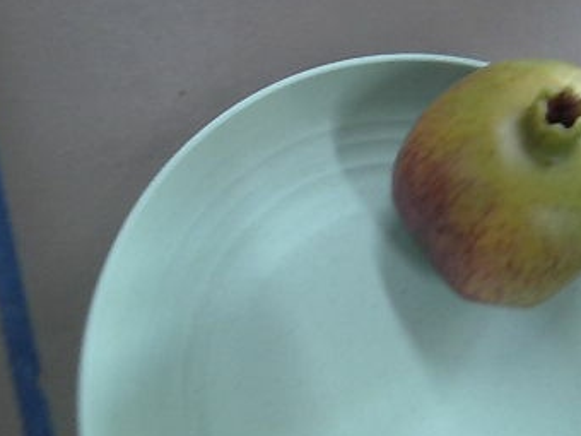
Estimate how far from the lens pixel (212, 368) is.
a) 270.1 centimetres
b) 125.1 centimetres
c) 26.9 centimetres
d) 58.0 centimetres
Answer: c
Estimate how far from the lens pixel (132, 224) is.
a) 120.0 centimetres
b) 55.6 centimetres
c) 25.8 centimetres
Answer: c
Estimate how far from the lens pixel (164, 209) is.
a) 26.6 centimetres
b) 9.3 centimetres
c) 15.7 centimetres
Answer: a
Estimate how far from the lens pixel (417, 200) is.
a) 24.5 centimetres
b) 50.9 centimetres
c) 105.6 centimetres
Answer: a
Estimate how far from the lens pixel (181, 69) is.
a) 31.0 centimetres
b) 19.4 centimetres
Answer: a
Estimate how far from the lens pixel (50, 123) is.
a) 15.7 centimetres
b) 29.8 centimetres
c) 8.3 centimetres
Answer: b
